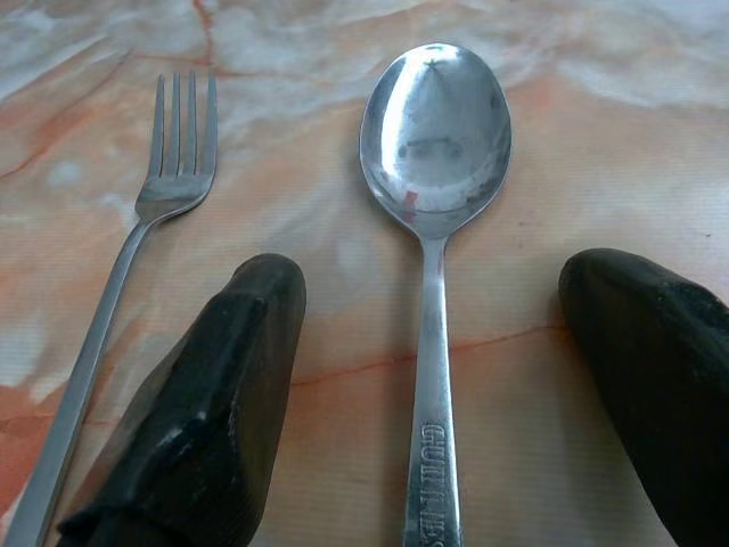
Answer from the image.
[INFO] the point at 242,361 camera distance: 6.3 cm.
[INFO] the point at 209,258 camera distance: 11.8 cm.
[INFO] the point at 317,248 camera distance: 11.5 cm.
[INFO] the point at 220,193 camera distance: 13.1 cm.
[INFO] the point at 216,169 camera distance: 13.7 cm.
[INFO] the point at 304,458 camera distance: 8.8 cm.
